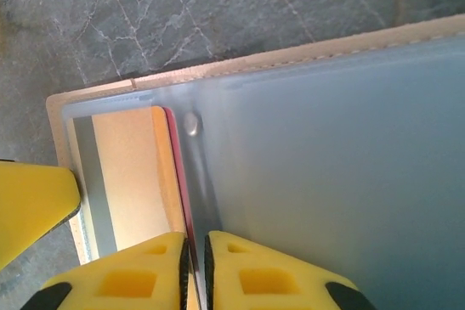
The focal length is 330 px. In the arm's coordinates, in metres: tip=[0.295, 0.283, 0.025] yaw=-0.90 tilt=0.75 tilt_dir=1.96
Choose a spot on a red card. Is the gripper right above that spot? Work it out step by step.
Red card: at (183, 184)
Going straight down, the gripper lands at: (197, 246)
Offset right in the image: about -0.004 m
Offset up in the image: about 0.017 m
Image right, in the arm's axes = (cos(yaw), sin(yaw)) = (cos(-0.90), sin(-0.90)) = (0.622, -0.783)
Image up, in the arm's axes = (-sin(yaw), cos(yaw)) = (0.783, 0.622)
Move = offset right * image right + offset up * image up = -0.004 * (0.622, -0.783) + 0.017 * (0.783, 0.622) = (0.011, 0.014) m
Goal = tip + move = (0.295, 0.283) + (0.011, 0.014) = (0.306, 0.297) m
Length of the move = sqrt(0.011^2 + 0.014^2) = 0.018 m
Lined up (within 0.02 m)? 0.018 < 0.02, so yes
